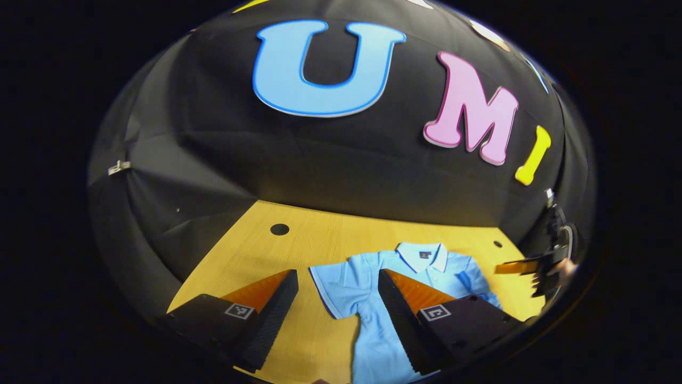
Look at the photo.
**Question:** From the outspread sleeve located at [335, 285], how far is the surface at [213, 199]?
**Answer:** My estimate is 48.5cm.

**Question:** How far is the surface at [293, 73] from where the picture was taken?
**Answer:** The surface at [293, 73] sits about 25.2cm away.

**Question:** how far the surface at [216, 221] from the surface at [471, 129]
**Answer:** I'd say 85.6cm.

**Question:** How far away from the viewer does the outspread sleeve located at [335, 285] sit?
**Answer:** Somewhere near 31.6cm.

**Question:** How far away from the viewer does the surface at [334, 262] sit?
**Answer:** I'd say 38.6cm.

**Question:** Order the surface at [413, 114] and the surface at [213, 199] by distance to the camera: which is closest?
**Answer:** The surface at [413, 114], I think.

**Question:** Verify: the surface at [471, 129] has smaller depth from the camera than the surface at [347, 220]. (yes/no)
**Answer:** Yes.

